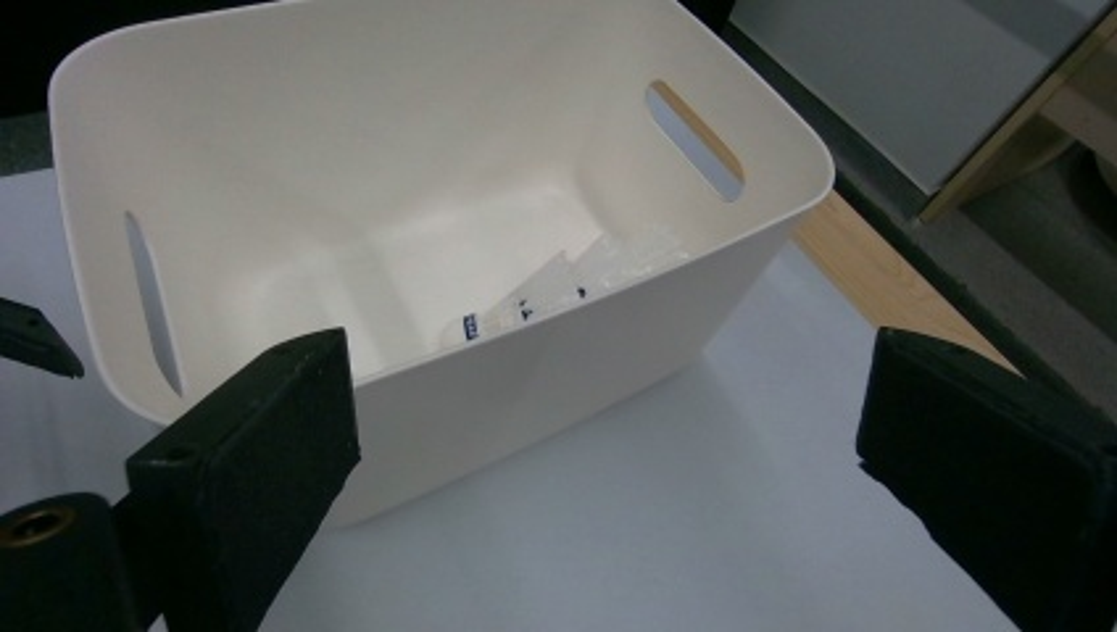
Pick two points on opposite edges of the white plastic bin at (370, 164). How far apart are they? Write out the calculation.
Real size ≈ 25.2 cm
Edges: (83, 300), (831, 175)
Apparent size = √((831 - 83)² + (300 - 175)²) = 758 px
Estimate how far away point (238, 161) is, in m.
0.275
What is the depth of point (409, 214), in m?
0.352
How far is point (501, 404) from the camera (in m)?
0.214
